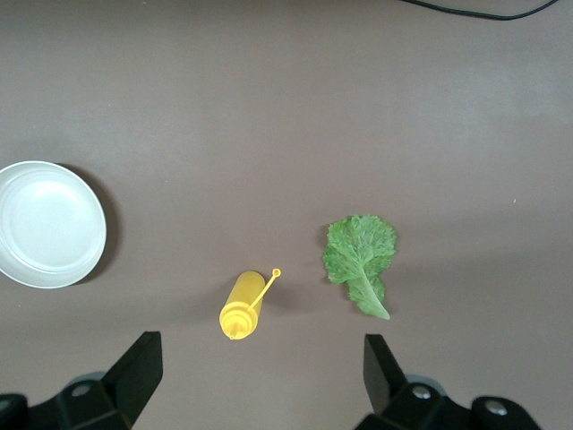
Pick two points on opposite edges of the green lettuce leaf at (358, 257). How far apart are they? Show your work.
Actual size ≈ 13.8 cm
Endpoints: (354, 302), (362, 216)
Apparent size = √((362 − 354)² + (302 − 216)²) = 86 px
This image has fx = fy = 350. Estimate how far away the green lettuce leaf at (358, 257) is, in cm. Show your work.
Depth = focal length × actual size / apparent size = 350 × 13.8 / 86 = 56.2 cm
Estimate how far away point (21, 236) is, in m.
0.547
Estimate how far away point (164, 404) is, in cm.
59.7
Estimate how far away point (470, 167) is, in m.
0.541
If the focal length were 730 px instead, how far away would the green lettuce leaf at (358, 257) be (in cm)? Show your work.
Depth = focal length × actual size / apparent size = 730 × 13.8 / 86 = 117.1 cm
